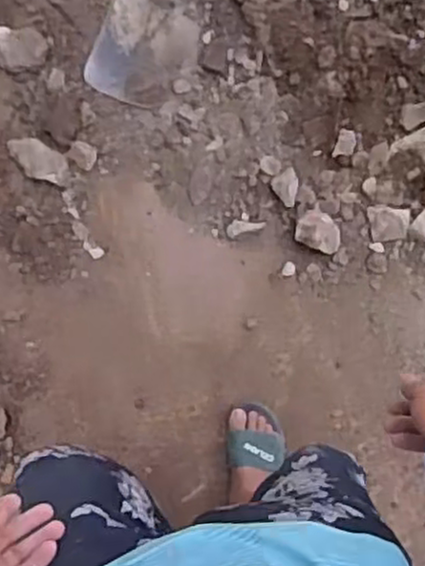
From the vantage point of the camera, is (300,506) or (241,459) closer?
(300,506)

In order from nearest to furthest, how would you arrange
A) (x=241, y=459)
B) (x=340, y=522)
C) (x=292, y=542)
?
(x=292, y=542) → (x=340, y=522) → (x=241, y=459)

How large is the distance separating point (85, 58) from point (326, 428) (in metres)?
0.843

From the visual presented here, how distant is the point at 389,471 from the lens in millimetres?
1392

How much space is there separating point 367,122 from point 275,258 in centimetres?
31.2

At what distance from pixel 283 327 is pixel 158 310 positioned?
0.249m

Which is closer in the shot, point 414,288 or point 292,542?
point 292,542

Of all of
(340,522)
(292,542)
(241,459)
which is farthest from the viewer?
(241,459)

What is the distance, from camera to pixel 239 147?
1442 mm

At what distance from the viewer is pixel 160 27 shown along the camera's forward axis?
5.019 ft

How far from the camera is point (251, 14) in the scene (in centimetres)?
145.8

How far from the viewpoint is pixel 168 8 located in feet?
5.018

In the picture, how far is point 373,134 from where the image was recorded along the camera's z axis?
1449 mm

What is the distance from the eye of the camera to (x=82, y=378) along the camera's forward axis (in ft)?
4.776

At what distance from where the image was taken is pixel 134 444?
142.6 cm

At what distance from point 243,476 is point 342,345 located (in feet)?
1.094

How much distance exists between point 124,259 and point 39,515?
0.839 metres

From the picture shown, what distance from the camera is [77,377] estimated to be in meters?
1.455

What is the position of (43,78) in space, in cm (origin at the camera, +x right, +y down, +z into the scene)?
(-30.6, -36.8, 149.9)

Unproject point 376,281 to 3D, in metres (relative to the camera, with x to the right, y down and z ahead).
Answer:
(0.332, -0.003, 1.453)

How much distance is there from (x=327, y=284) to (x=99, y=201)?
466 millimetres

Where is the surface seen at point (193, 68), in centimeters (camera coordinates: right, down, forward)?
(-2.8, -40.3, 150.8)

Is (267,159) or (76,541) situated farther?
(267,159)
